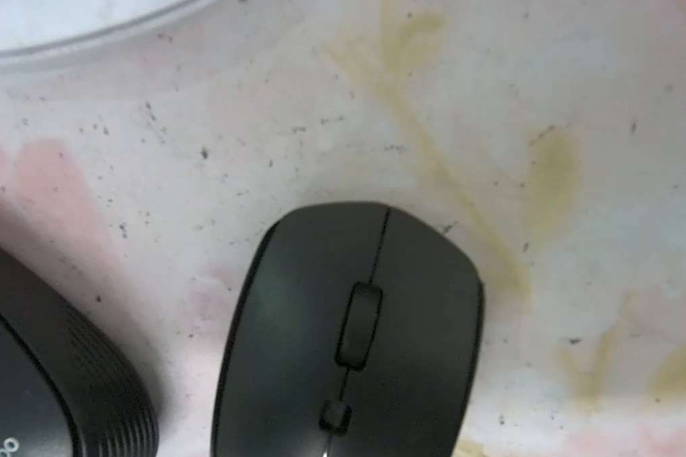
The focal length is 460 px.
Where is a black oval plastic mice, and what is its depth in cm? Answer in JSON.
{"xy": [359, 311], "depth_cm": 10.1}
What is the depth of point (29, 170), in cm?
12.3
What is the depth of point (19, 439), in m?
0.115
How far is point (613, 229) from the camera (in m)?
0.106
